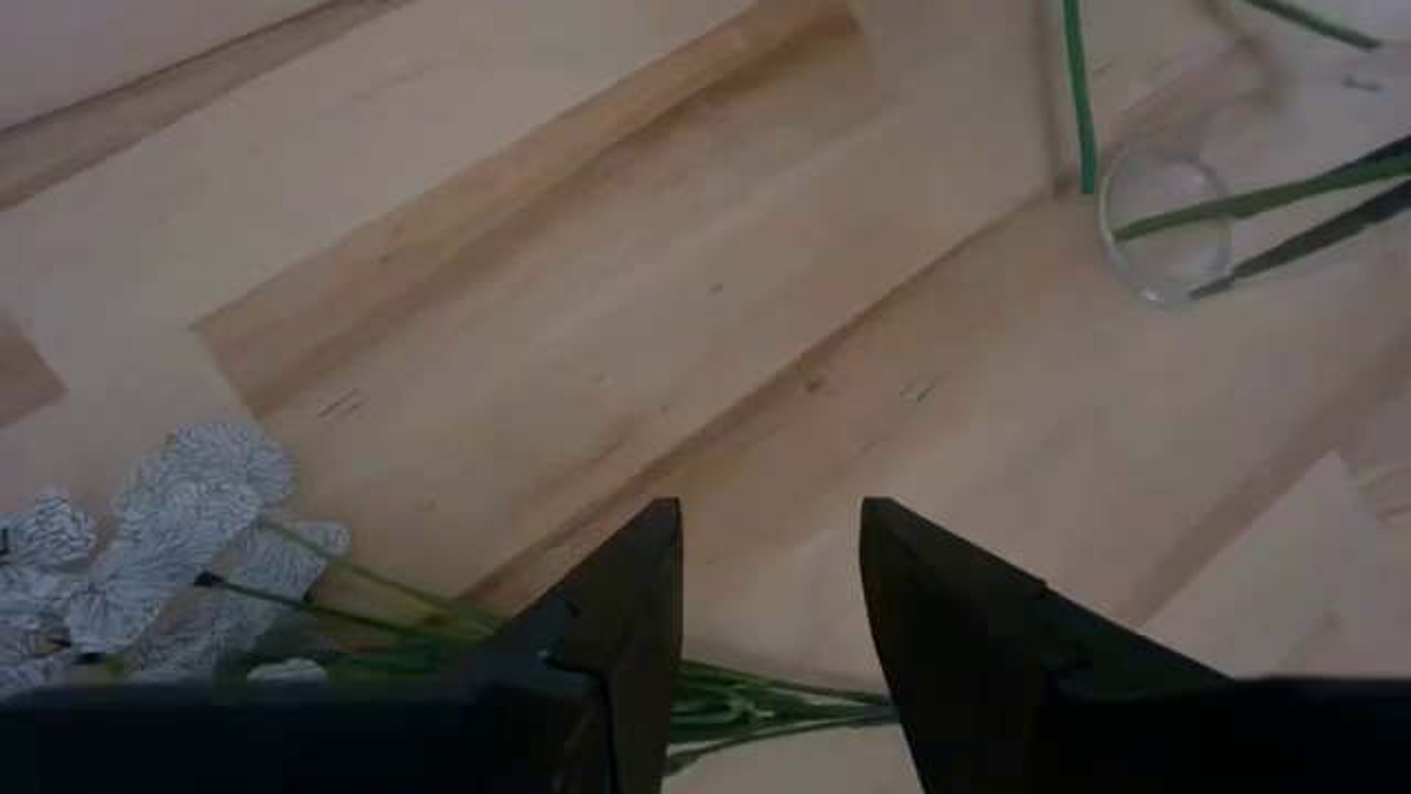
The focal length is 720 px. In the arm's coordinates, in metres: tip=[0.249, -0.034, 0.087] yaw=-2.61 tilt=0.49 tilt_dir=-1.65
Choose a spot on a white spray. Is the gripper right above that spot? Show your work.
White spray: at (153, 541)
Going straight down, the gripper lands at: (650, 487)
Gap right in the picture ≈ -0.109 m
Gap up in the picture ≈ -0.008 m
Picture right, in the arm's axes = (cos(yaw), sin(yaw)) = (cos(-2.61), sin(-2.61)) = (-0.862, -0.507)
Picture up, in the arm's axes = (-sin(yaw), cos(yaw)) = (0.507, -0.862)
Move = gap right × picture right + gap up × picture up = -0.109 × (-0.862, -0.507) + (-0.008) × (0.507, -0.862) = (0.090, 0.062) m
Target = tip + move = (0.249, -0.034) + (0.090, 0.062) = (0.339, 0.028) m
Length of the move = √(0.090² + 0.062²) = 0.109 m
Lined up (within 0.02 m)? 0.109 ≥ 0.02, so no
